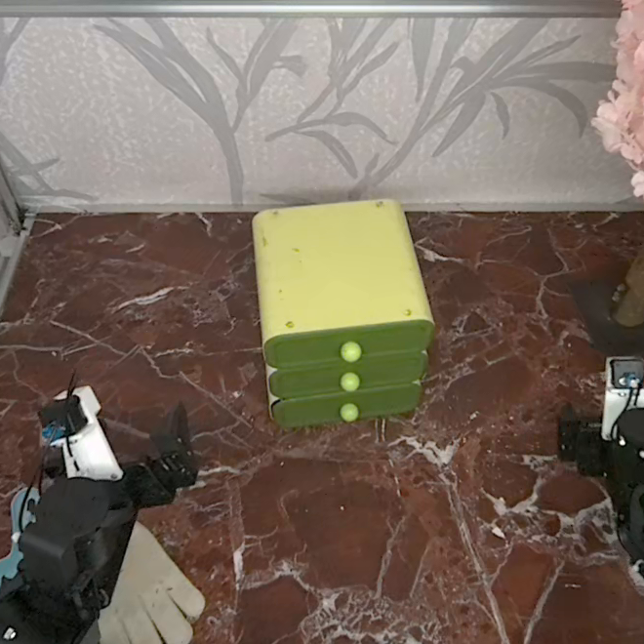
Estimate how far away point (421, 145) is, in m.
1.18
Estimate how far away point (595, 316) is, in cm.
108.8
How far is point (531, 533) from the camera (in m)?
0.88
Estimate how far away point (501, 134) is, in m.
1.17
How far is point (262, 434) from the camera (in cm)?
96.8
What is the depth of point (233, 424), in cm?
97.9
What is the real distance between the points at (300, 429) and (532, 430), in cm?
31.5
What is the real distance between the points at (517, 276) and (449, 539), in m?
0.45
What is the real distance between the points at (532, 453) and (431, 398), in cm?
15.0
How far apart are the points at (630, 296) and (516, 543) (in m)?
0.39
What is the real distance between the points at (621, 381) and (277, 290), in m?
0.39
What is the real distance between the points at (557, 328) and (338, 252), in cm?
40.4
